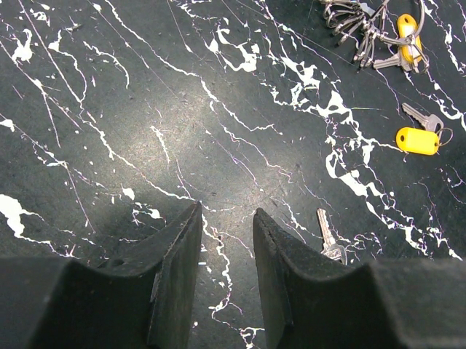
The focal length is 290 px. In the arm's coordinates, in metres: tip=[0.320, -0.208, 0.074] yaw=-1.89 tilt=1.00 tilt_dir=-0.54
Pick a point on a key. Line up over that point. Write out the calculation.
Key: pixel (431, 123)
Going straight down, the gripper lands at: (200, 210)
Error right in the image ≈ 0.223 m
Error up in the image ≈ 0.082 m
Image right, in the arm's axes = (cos(yaw), sin(yaw)) = (cos(-1.89), sin(-1.89)) = (-0.314, -0.949)
Image up, in the arm's axes = (-sin(yaw), cos(yaw)) = (0.949, -0.314)
Move = error right × image right + error up × image up = 0.223 × (-0.314, -0.949) + 0.082 × (0.949, -0.314) = (0.008, -0.237) m
Target = tip + move = (0.320, -0.208) + (0.008, -0.237) = (0.328, -0.445) m
Length of the move = √(0.008² + (-0.237)²) = 0.237 m
Lined up before moving (within 0.02 m)? 0.237 ≥ 0.02, so no
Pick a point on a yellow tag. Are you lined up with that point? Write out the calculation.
Yellow tag: pixel (418, 141)
Going straight down, the gripper lands at: (200, 210)
Error right in the image ≈ 0.202 m
Error up in the image ≈ 0.062 m
Image right, in the arm's axes = (cos(yaw), sin(yaw)) = (cos(-1.89), sin(-1.89)) = (-0.314, -0.949)
Image up, in the arm's axes = (-sin(yaw), cos(yaw)) = (0.949, -0.314)
Move = error right × image right + error up × image up = 0.202 × (-0.314, -0.949) + 0.062 × (0.949, -0.314) = (-0.005, -0.211) m
Target = tip + move = (0.320, -0.208) + (-0.005, -0.211) = (0.315, -0.419) m
Length of the move = √((-0.005)² + (-0.211)²) = 0.211 m
Lined up (within 0.02 m)? 0.211 ≥ 0.02, so no
